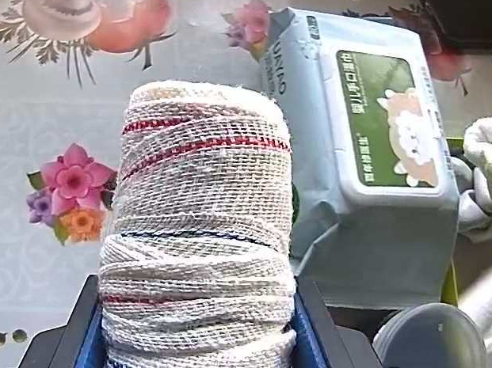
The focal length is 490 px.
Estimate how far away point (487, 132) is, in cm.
12.8
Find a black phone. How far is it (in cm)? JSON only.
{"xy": [477, 14], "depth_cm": 37.2}
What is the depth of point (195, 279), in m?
0.094
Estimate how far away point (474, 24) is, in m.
0.366
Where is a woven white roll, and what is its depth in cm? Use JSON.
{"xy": [196, 268], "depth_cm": 9.4}
